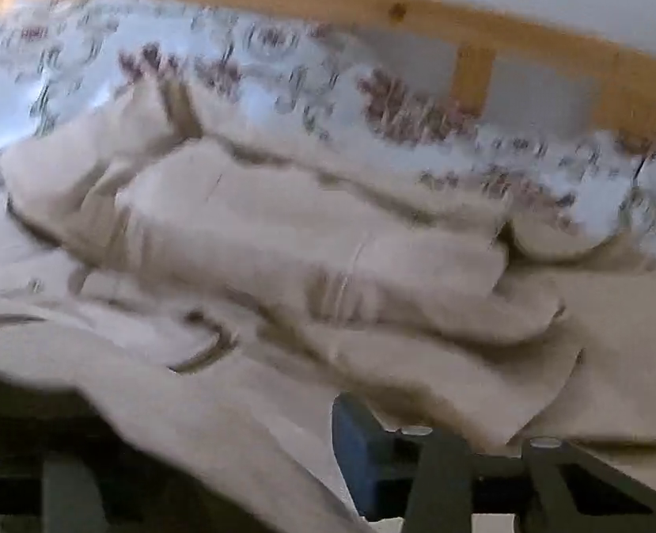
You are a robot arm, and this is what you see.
- What's the distance from my viewpoint to the wooden bed rail seen at <331, 4>? No need to be exact. Spell it out.
- Seventy-five centimetres.
- Would you say the garment seen at <292, 234> sits under 10 centimetres away from the camera? Yes or no?
- No.
- I'm wondering how far the surface at <373, 154> is from the surface at <535, 474>. No need to be exact. Spell it out.
- Fifty-seven centimetres.
- From the camera, how far is the surface at <480, 251>? No need to be exact. Spell it out.
- Thirty-six centimetres.
- Which is farther out, the surface at <238, 181> or the surface at <373, 154>?
- The surface at <373, 154>.
- is the surface at <487, 330> more distant from the lens than the surface at <535, 474>
Yes or no?
- Yes.
